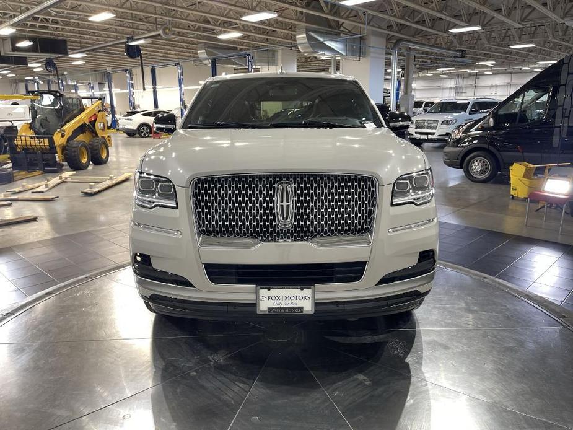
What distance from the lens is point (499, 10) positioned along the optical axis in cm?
1577

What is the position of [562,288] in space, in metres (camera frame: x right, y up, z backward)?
(2.31, -0.62, -3.56)

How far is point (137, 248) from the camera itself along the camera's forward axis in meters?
2.17

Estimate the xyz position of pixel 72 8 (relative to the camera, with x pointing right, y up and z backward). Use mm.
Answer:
(-7588, 7313, -15023)

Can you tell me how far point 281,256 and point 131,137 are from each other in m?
22.8

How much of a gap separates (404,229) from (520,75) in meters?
46.0

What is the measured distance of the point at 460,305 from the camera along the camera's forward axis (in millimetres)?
3135

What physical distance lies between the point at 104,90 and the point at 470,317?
45644 millimetres

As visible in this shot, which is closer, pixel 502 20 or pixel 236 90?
pixel 236 90

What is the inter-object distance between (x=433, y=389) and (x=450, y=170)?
9.41 m

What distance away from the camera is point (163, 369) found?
7.79 ft

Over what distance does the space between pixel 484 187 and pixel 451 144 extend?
4.01 ft

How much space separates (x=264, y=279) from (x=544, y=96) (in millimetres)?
7614

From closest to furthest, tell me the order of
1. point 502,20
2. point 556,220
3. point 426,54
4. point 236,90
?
point 236,90
point 556,220
point 502,20
point 426,54

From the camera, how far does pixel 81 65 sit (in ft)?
102

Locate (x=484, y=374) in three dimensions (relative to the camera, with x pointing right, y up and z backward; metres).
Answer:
(1.08, -0.87, -2.31)

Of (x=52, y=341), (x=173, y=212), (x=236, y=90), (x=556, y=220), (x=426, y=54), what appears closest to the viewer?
(x=173, y=212)

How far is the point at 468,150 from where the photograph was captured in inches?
347

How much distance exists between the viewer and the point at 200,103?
3.36 metres

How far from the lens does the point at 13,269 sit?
13.6ft

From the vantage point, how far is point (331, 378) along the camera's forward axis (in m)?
2.28

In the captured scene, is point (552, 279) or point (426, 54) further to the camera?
point (426, 54)

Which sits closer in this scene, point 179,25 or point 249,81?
point 249,81
